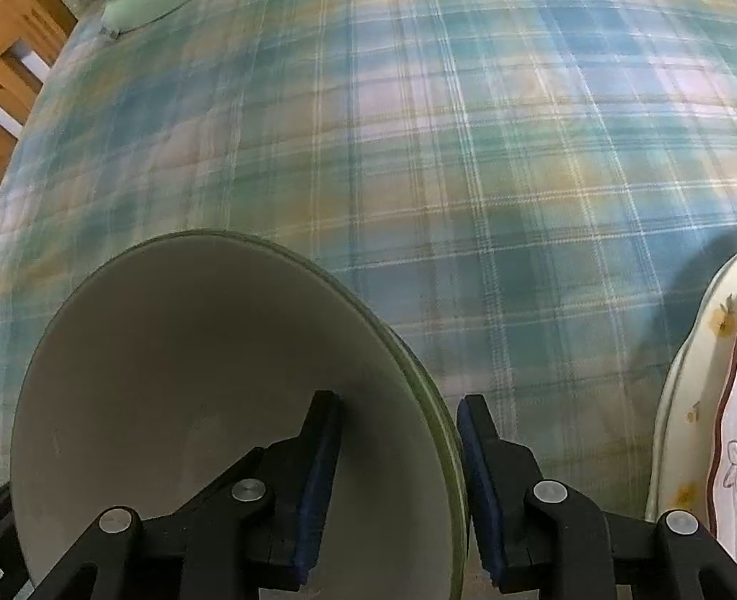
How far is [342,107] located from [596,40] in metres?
0.166

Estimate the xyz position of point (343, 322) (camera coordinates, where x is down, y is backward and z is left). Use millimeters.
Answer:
(4, -84, 5)

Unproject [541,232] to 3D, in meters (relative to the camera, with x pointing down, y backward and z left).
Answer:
(-0.030, -0.187, -0.077)

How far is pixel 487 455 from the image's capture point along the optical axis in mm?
87

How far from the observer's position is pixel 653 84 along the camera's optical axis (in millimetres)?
199

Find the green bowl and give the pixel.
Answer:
(228,450)

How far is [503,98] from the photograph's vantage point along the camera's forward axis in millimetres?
214

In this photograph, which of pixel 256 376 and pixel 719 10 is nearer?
pixel 256 376

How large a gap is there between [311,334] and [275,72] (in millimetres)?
221

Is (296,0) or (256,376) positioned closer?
(256,376)

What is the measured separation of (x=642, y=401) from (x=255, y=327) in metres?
0.151

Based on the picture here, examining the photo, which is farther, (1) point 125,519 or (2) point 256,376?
(2) point 256,376

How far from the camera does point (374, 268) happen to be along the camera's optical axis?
198 mm

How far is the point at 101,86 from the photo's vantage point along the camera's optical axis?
30.9 cm

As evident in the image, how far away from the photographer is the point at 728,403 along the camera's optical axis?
102 millimetres

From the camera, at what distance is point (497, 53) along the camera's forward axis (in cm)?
22.6

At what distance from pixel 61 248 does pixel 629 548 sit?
0.332 m

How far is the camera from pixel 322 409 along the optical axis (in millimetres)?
106
